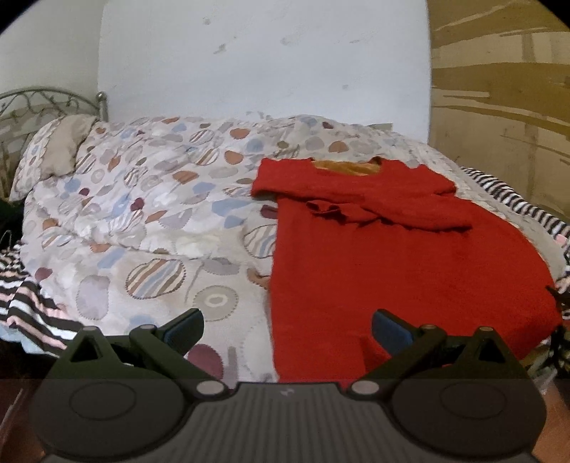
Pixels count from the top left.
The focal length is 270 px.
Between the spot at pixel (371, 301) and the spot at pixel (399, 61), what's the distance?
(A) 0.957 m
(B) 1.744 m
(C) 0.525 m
B
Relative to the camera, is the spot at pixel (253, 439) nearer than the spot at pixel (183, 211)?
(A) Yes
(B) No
A
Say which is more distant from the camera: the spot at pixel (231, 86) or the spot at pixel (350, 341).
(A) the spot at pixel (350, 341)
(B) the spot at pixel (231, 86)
B
